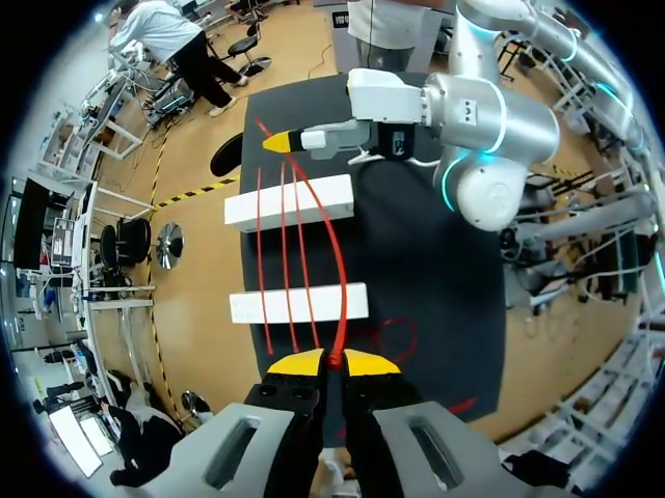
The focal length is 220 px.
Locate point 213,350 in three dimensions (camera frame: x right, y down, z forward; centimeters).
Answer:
(-89.8, 67.7, 131.1)

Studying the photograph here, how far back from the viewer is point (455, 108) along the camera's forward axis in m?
0.165

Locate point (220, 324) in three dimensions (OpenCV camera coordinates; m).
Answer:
(-0.806, 0.465, 1.320)

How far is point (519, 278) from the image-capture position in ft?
3.425

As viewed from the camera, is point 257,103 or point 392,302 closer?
point 392,302

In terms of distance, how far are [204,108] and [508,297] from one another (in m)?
3.033

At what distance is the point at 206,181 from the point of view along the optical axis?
1.426 metres

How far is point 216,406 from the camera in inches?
50.37

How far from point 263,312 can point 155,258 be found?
1.763m

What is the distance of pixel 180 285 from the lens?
1.379m

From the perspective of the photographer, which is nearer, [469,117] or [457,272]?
[469,117]

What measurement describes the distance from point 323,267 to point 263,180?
0.953 feet

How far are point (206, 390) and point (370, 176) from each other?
6.163ft

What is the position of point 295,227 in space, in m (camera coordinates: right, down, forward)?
(-0.103, -0.072, 0.533)

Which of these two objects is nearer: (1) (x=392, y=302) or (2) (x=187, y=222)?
(1) (x=392, y=302)

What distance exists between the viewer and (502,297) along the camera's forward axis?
46.8 centimetres

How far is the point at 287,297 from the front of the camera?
40.5cm

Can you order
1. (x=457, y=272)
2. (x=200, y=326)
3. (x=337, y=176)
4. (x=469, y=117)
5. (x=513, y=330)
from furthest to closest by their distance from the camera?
(x=200, y=326) → (x=513, y=330) → (x=457, y=272) → (x=337, y=176) → (x=469, y=117)

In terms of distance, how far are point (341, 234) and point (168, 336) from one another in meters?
1.809

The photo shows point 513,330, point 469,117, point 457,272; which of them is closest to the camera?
point 469,117

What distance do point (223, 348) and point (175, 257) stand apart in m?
0.802

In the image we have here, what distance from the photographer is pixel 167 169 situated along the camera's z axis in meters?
1.494

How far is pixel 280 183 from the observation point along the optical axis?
1.786 feet
